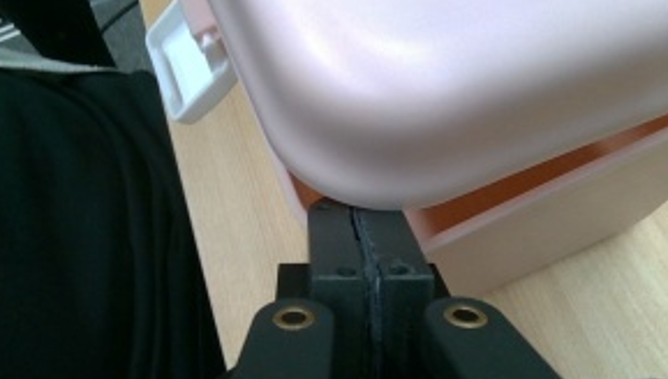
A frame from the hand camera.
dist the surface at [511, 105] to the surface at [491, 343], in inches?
Somewhere around 1.4 inches.
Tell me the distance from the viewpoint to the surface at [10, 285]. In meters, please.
Close to 0.236 meters.
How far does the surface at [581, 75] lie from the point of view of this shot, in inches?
About 3.1 inches.
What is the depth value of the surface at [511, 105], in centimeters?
7.9 centimeters or so.
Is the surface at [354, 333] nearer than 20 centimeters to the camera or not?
yes
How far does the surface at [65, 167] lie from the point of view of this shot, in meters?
I'd say 0.285 meters.
